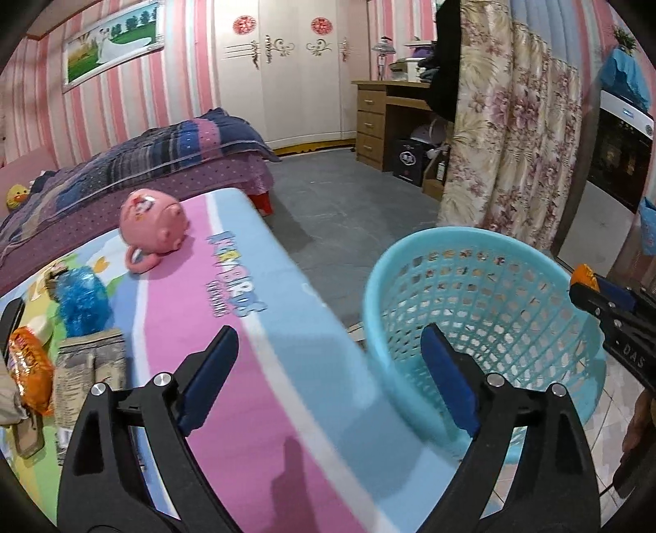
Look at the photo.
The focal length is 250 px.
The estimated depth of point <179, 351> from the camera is 7 inches.
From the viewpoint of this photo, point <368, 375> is 6 inches away.
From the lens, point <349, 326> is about 31 inches away.
